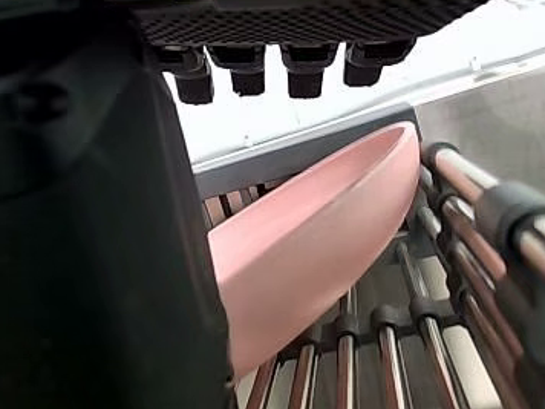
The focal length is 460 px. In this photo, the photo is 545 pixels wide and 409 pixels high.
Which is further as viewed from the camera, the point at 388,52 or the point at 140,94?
the point at 388,52

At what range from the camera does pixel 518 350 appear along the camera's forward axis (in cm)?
10.2

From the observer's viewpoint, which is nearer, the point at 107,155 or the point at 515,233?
the point at 107,155

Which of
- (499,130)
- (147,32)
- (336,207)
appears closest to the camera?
(147,32)

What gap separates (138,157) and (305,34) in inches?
1.71

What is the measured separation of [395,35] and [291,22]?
21mm

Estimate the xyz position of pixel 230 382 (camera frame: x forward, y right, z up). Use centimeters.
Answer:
(8.7, -0.8, -3.2)

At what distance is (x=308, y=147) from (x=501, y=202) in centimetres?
17.8

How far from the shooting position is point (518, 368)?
0.319 ft

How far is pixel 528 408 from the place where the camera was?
9.7 cm

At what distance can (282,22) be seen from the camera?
8.0 cm

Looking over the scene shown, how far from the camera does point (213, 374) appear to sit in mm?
79

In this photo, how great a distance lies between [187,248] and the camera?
0.238 ft

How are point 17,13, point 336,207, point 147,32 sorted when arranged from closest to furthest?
1. point 17,13
2. point 147,32
3. point 336,207

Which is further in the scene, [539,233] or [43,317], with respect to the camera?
[539,233]

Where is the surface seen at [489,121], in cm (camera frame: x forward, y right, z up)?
(22.9, 10.8, 4.2)

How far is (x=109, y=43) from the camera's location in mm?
60

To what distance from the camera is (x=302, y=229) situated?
124 millimetres

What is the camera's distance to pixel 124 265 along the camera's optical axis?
0.062 meters

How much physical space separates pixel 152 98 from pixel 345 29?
39 millimetres

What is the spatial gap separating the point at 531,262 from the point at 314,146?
0.189 meters

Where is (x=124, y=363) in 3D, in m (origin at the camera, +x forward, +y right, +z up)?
(0.062, -0.019, -0.021)

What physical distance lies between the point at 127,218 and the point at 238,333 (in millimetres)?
54
